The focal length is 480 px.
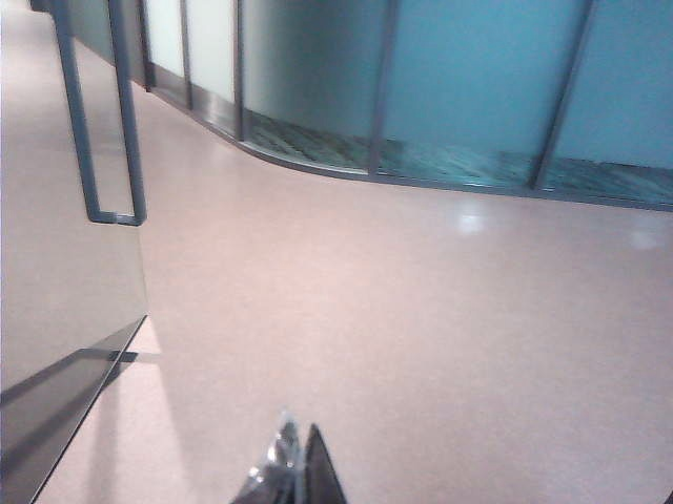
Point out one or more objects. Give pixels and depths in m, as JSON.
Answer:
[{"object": "handle", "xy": [128, 127], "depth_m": 1.067}, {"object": "pinkish floor", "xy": [401, 315], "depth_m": 1.531}]

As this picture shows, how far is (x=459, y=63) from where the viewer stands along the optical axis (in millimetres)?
2295

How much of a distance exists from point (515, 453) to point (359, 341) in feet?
1.631

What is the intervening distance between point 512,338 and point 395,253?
573mm

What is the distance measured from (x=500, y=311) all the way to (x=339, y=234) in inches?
27.96

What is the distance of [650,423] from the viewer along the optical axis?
1.233 meters

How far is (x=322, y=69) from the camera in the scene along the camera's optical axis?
7.747 feet

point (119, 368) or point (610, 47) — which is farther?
point (610, 47)

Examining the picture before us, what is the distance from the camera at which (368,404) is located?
1182 millimetres

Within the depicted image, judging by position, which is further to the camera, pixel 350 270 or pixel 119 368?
pixel 350 270

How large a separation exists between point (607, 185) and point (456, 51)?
113.3 cm

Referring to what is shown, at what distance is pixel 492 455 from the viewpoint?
1091 mm

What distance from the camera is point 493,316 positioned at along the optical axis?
62.31 inches

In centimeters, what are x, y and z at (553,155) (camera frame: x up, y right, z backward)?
(51.4, 109.7, -252.7)

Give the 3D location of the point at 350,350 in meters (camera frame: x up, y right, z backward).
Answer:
(-0.276, 0.015, -1.353)

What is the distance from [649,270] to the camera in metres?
2.009

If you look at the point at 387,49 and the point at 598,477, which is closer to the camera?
the point at 598,477

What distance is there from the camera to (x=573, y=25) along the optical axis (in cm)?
220.6
